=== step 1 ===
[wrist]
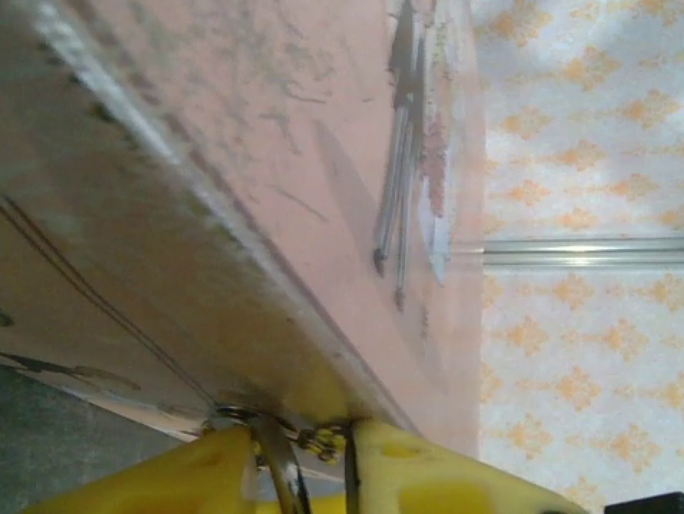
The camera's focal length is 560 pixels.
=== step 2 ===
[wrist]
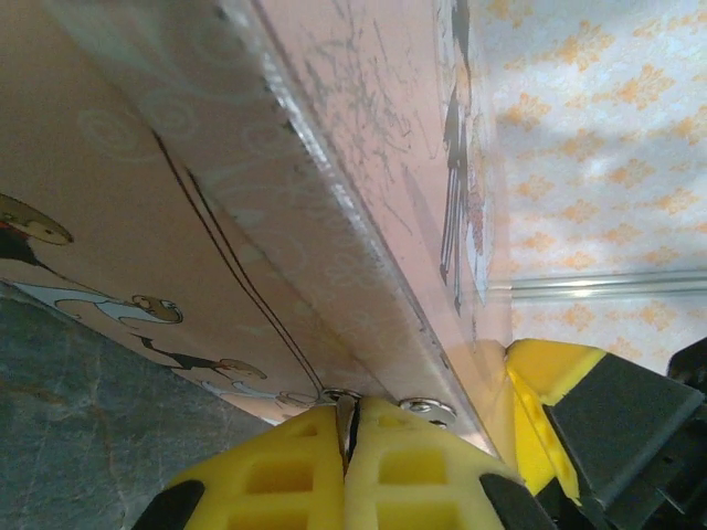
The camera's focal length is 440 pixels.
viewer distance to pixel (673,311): 75 cm.
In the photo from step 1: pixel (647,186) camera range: 73 cm.
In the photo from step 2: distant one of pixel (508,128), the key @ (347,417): Pixel (508,128).
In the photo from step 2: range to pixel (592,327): 79 cm.
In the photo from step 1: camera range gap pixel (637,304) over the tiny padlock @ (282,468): 73 cm.
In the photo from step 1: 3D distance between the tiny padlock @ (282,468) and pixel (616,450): 77 cm.
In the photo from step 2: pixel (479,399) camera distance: 12 cm.
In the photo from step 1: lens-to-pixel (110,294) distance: 7 cm.
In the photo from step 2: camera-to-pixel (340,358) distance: 9 cm.
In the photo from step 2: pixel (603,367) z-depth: 17 cm.
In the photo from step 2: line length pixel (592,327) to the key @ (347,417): 84 cm.
